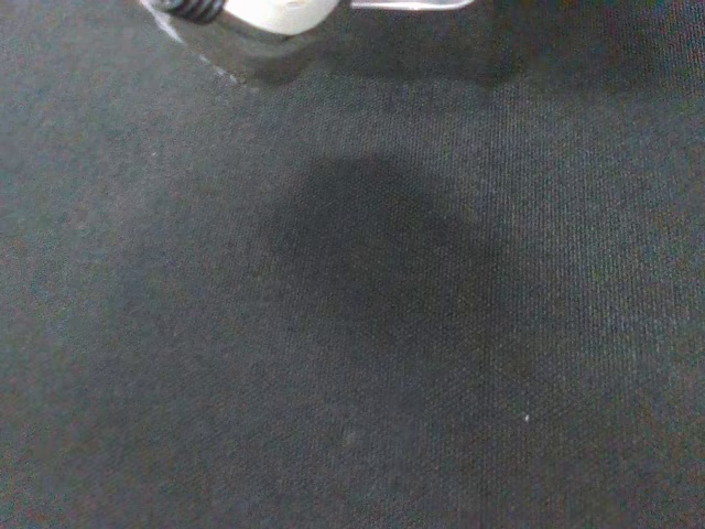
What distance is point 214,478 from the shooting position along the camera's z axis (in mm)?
119

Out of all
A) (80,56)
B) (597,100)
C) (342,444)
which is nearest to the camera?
(342,444)

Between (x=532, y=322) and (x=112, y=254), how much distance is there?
0.087m

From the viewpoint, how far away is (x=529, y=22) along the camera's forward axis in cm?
15.6

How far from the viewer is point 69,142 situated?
0.161 metres

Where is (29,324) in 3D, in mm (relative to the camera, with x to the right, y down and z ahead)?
(-67, 12, 139)

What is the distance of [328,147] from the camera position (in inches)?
5.84

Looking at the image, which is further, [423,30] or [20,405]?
[423,30]

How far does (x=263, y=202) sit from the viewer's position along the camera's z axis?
0.473 feet

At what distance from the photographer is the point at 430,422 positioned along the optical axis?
0.118 meters

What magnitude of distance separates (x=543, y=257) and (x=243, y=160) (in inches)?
2.68

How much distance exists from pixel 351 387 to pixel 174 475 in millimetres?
35

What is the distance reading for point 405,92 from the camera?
152 mm

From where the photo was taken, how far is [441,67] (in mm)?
154

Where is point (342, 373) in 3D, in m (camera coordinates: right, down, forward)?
(-0.003, 0.020, 0.124)

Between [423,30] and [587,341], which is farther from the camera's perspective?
[423,30]

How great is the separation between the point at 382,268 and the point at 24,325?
0.074m
